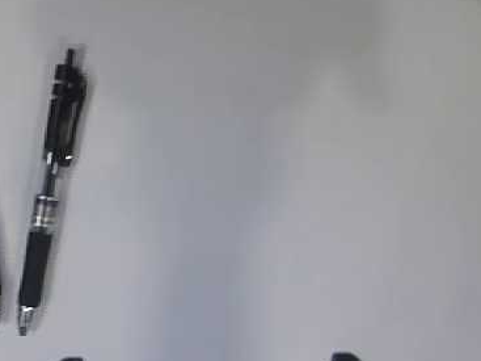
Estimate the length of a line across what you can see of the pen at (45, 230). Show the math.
Real span ≈ 13.7 cm
Edge pixels: (29, 326), (74, 58)
Span in pixels = √((74 − 29)² + (326 − 58)²) = 272 px
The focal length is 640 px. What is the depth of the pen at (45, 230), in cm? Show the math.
Depth = focal length × real span ÷ span in pixels = 640 × 13.7 ÷ 272 = 32.2 cm
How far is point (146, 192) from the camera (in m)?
0.33
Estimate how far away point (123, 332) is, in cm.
33.2
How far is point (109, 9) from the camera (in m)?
0.32
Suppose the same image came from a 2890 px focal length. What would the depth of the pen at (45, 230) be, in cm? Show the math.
Depth = focal length × real span ÷ span in pixels = 2890 × 13.7 ÷ 272 = 145.6 cm
